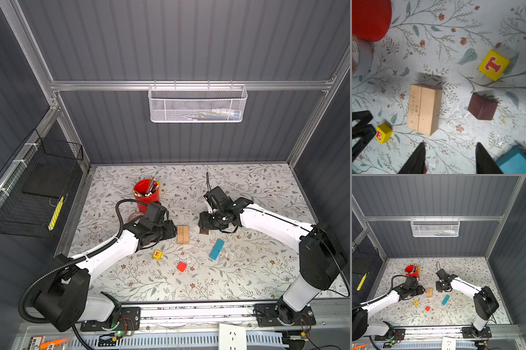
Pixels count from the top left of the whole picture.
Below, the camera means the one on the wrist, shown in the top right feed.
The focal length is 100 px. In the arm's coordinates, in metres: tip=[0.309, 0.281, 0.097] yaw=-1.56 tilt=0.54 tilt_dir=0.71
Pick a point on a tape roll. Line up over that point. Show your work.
Tape roll: at (354, 55)
Where the gripper would land: (467, 118)
Error right in the picture ~ -0.292 m
Error up in the picture ~ 0.123 m
Picture right, in the arm's axes = (cos(yaw), sin(yaw)) = (cos(-1.56), sin(-1.56)) = (0.011, -1.000)
Picture up, in the arm's axes = (-sin(yaw), cos(yaw)) = (1.000, 0.011)
Move = error right * picture right + error up * picture up = -0.292 * (0.011, -1.000) + 0.123 * (1.000, 0.011) = (0.120, 0.293) m
Goal = tip + move = (0.309, 0.281) + (0.120, 0.293) = (0.429, 0.574) m
Length of the move = sqrt(0.120**2 + 0.293**2) = 0.317 m
Lined up before the move (within 0.02 m)? 0.317 >= 0.02, so no
